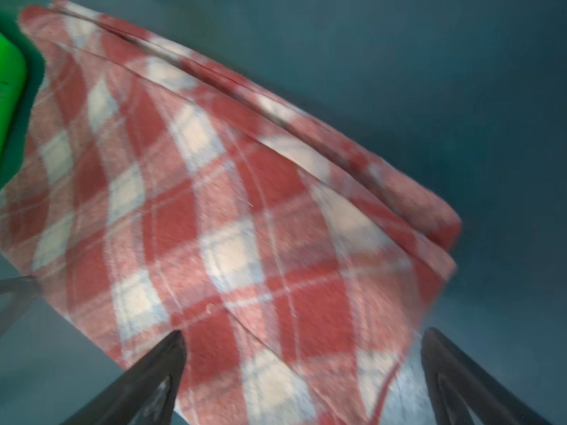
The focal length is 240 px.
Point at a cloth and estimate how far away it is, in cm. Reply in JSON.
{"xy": [189, 210], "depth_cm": 17.9}
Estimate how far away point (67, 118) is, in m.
0.245
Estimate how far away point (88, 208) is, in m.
0.223
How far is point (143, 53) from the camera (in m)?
0.195
